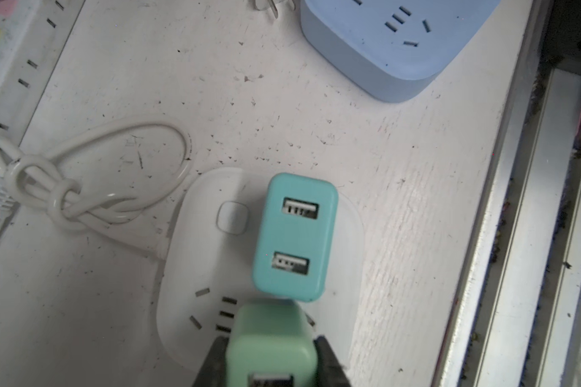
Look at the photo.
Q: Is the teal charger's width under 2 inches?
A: Yes.
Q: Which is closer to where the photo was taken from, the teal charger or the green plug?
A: The green plug.
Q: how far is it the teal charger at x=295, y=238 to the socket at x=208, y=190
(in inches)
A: ~2.7 inches.
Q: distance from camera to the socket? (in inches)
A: ~5.9 inches.
